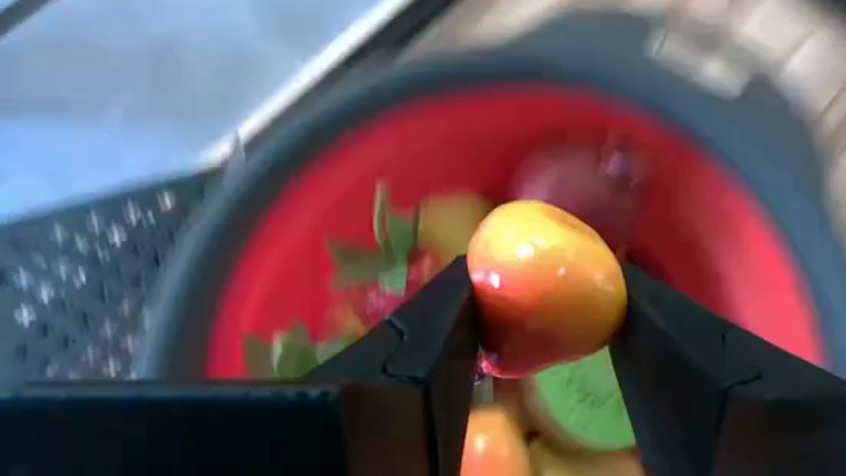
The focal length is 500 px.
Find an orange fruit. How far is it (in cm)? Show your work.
Location: (545, 272)
Edge pixels: (534, 201), (560, 360)
Size in the image = √((560 - 534)² + (360 - 201)²) = 161 px
True size ≈ 3.0 cm
Depth = focal length · true size / size in the image = 500 · 3.0 / 161 = 9.3 cm
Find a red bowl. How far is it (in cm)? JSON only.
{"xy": [436, 129], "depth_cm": 17.2}
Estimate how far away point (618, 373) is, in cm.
9.5
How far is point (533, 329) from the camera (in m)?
0.088
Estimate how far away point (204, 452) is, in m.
0.035
